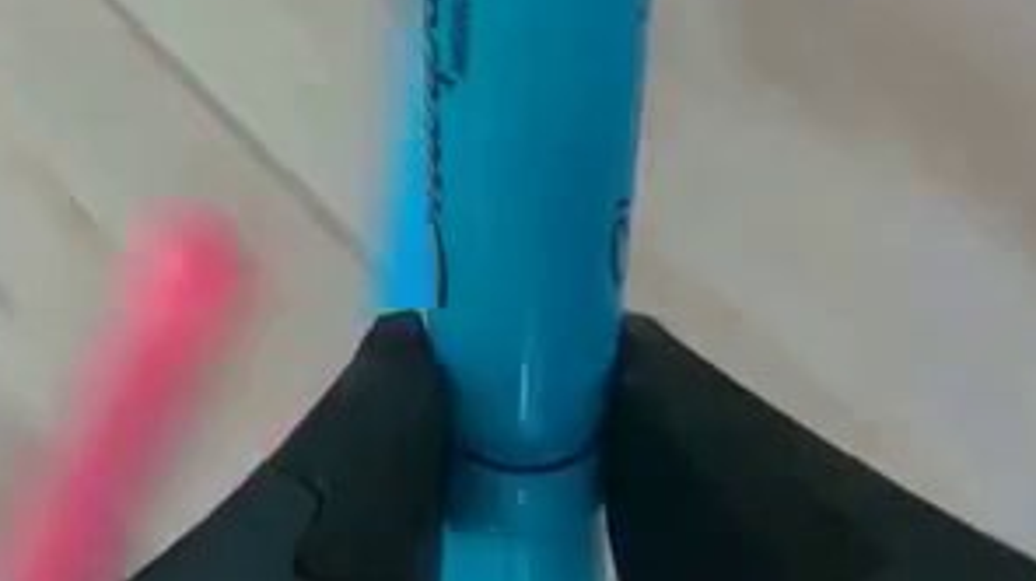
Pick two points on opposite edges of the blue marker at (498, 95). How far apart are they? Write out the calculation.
True span ≈ 1.6 cm
Endpoints: (416, 91), (640, 103)
Apparent span = √((640 - 416)² + (103 - 91)²) = 224 px
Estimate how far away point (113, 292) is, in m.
0.267
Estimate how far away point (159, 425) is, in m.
0.264
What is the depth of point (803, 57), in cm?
21.4
